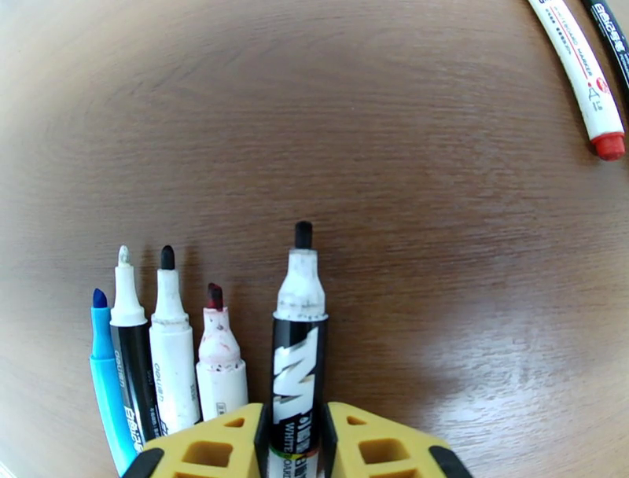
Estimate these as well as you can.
Need to know the nearer one: point (138, 219) or the black-and-white marker at (299, 314). Answer: the black-and-white marker at (299, 314)
quick q: point (38, 99) farther from cam than point (152, 233)? Write 1 for yes and 0 for no. Answer: 1
What is the Euclidean distance between the black-and-white marker at (299, 314) and point (260, 325)? Answer: approx. 0.024 metres
What is the direct line distance between point (385, 224) and point (549, 246)? Answer: approx. 0.056 metres
Tell me how far it is between point (138, 219) and point (292, 146). Answer: approx. 0.061 metres
